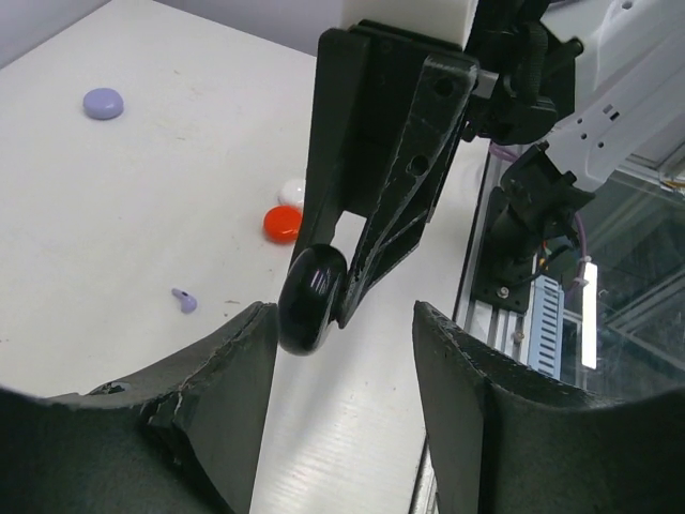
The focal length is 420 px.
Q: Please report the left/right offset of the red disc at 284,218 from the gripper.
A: 7.4 cm to the left
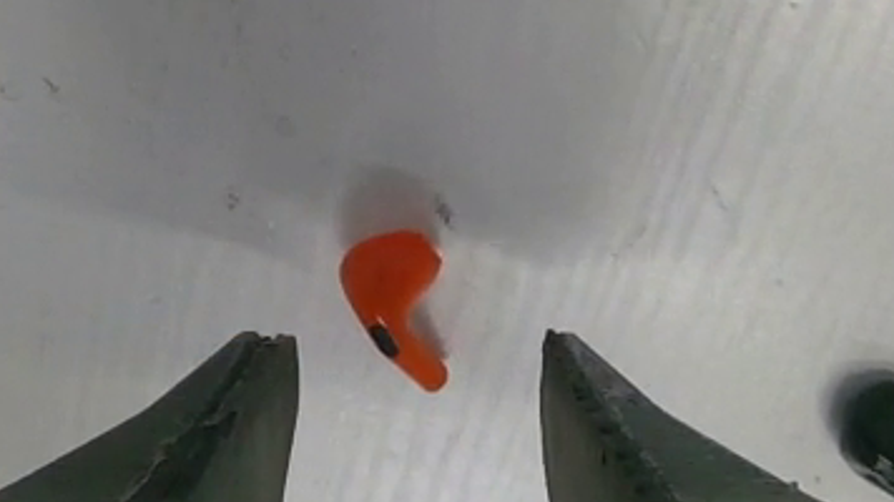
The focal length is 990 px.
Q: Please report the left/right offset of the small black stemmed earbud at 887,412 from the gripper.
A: 8.2 cm to the right
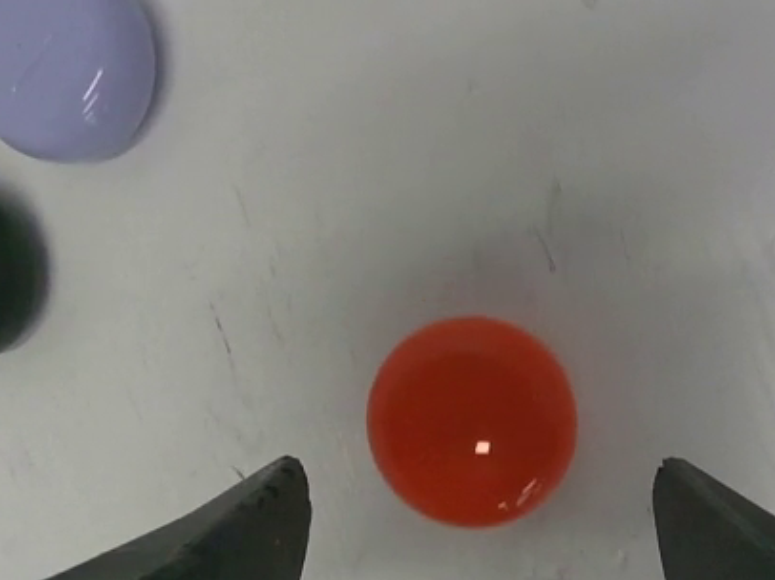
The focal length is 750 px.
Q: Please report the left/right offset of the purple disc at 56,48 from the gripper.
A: 9.9 cm to the left
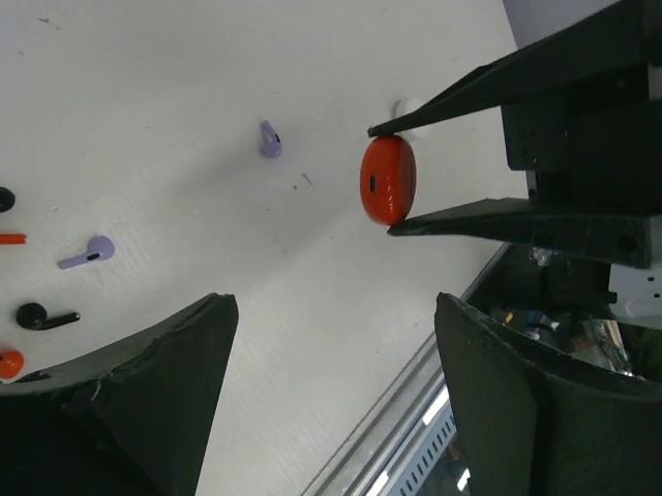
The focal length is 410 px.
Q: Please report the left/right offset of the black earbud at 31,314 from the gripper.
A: 18.2 cm to the left
